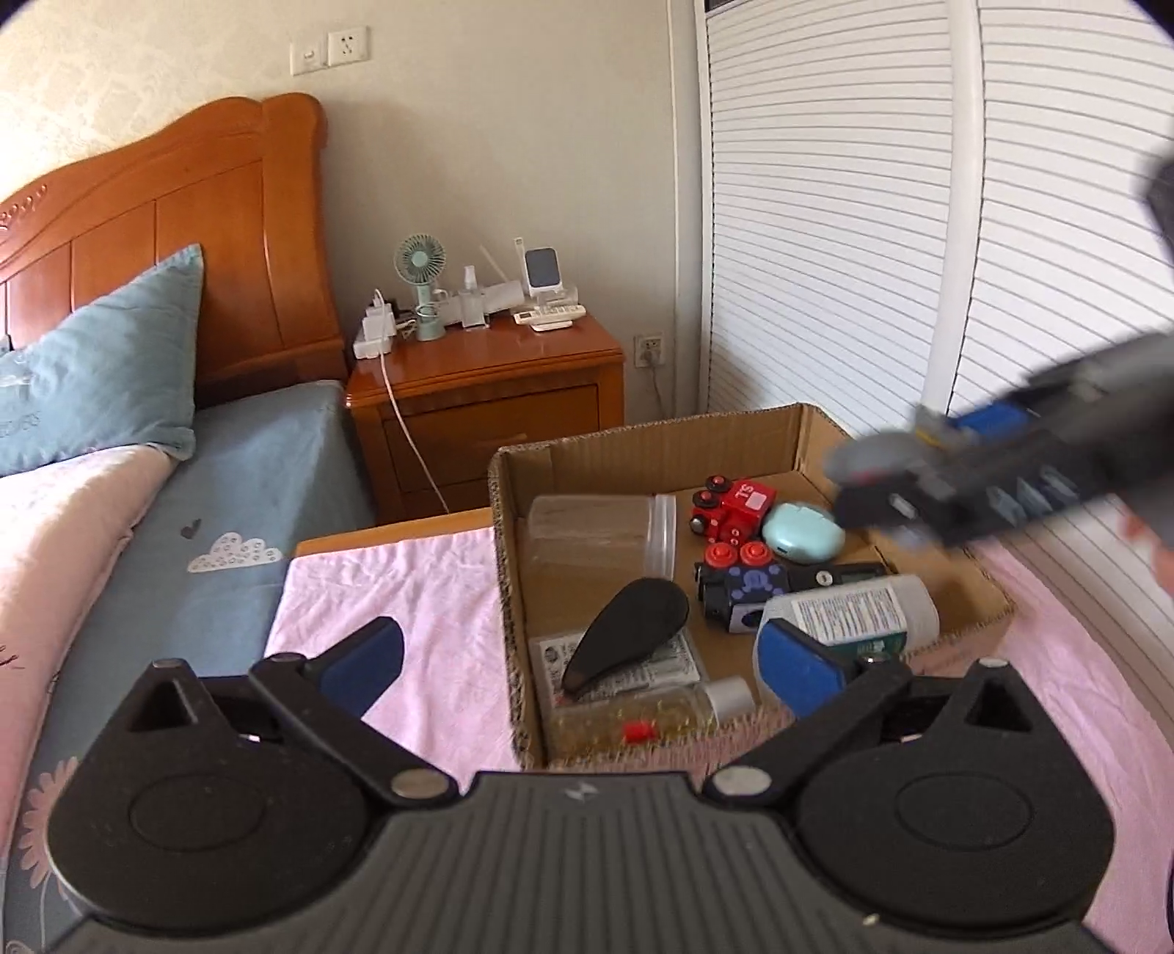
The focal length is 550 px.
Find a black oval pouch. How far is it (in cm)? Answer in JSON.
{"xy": [632, 639], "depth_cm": 27.6}
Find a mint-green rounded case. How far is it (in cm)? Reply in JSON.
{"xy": [804, 533], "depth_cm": 33.6}
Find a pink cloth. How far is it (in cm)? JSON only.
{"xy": [412, 588], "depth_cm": 37.3}
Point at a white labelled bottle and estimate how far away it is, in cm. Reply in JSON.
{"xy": [859, 610], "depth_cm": 22.7}
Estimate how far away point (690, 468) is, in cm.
42.1
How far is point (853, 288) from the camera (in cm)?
75.4
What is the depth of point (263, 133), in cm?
76.4
